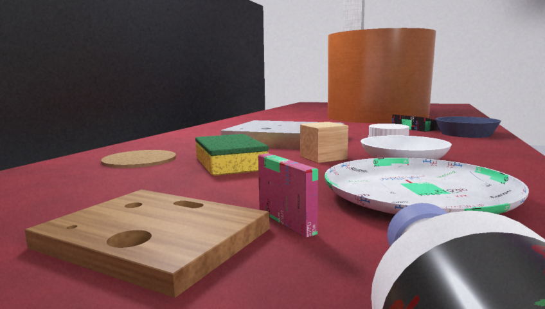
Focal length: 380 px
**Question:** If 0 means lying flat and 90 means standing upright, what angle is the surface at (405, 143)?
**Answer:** 52°

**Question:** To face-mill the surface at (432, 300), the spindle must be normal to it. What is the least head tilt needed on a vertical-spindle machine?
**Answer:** 47°

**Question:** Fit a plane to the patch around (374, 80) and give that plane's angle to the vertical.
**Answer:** 1°

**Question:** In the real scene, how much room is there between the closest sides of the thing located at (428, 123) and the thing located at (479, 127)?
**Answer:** 10 millimeters

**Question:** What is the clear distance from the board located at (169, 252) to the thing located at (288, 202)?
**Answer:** 11 millimeters

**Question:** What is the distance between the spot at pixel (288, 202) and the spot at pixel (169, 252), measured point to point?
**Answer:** 87 millimeters

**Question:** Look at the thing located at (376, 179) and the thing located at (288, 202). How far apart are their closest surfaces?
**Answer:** 41 millimeters

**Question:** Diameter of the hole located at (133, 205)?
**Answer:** 12 millimeters

